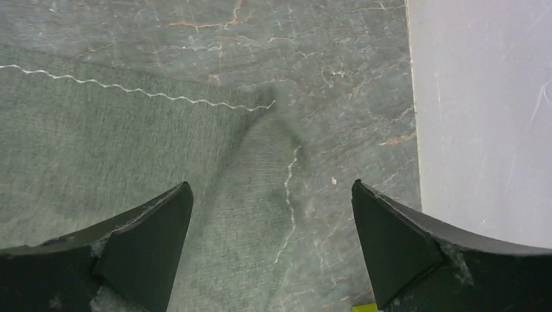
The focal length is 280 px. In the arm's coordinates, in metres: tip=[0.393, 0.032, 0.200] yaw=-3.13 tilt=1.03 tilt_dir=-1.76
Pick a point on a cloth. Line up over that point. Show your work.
Cloth: at (114, 133)
Going straight down, the gripper lands at: (220, 188)
Error right in the picture ≈ -0.113 m
Error up in the picture ≈ 0.057 m
Picture right, in the arm's axes = (cos(yaw), sin(yaw)) = (cos(-3.13), sin(-3.13)) = (-1.000, -0.012)
Picture up, in the arm's axes = (-sin(yaw), cos(yaw)) = (0.012, -1.000)
Move = error right × picture right + error up × picture up = -0.113 × (-1.000, -0.012) + 0.057 × (0.012, -1.000) = (0.114, -0.056) m
New position = tip + move = (0.393, 0.032) + (0.114, -0.056) = (0.507, -0.024) m
Distance to move = √(0.114² + (-0.056)²) = 0.127 m
Lined up already (within 0.02 m)? 0.127 ≥ 0.02, so no
